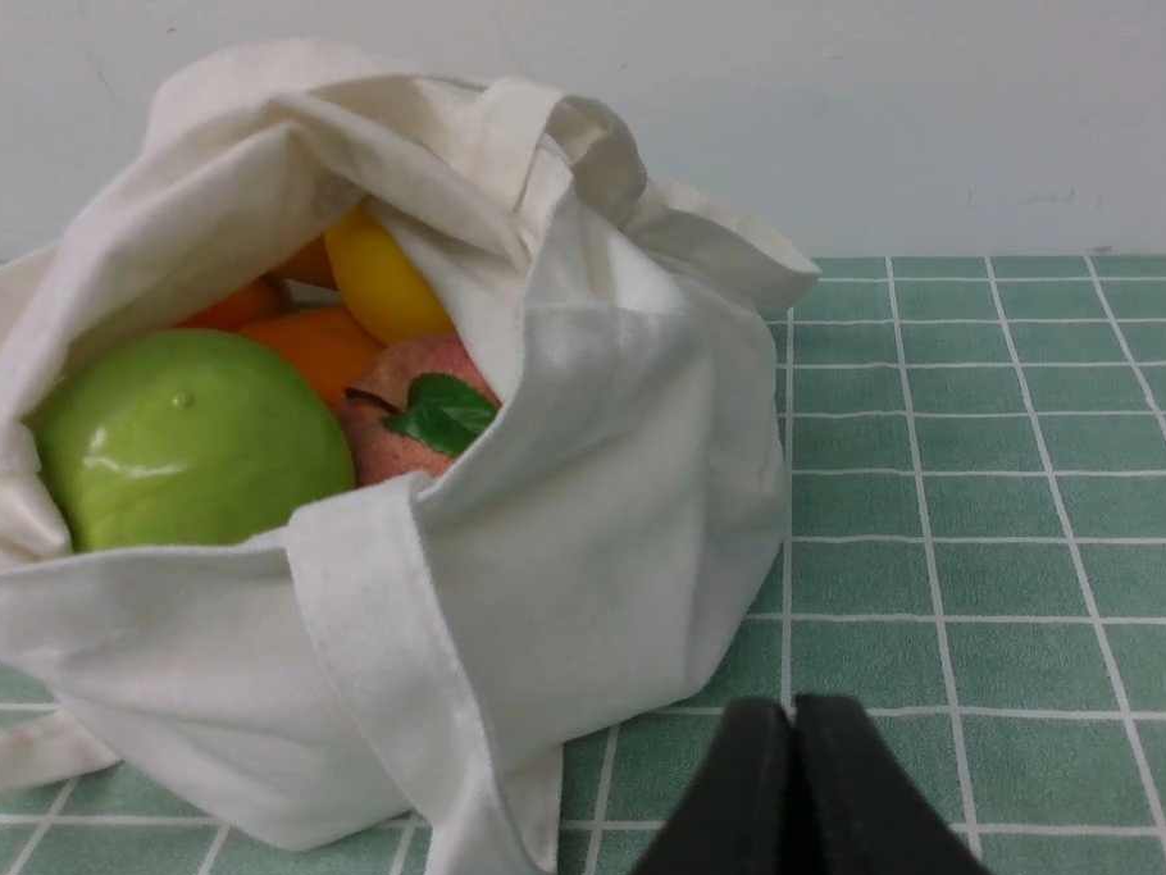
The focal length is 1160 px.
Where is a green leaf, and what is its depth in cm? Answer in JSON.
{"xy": [418, 411], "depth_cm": 33.8}
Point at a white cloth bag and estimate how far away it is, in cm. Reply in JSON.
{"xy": [602, 514], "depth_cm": 27.1}
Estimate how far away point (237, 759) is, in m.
0.265
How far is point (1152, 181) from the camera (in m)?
0.553
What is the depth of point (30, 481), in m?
0.277
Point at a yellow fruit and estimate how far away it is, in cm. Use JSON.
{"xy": [382, 285], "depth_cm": 37.0}
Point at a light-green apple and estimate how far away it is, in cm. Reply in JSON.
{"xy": [188, 438], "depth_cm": 28.6}
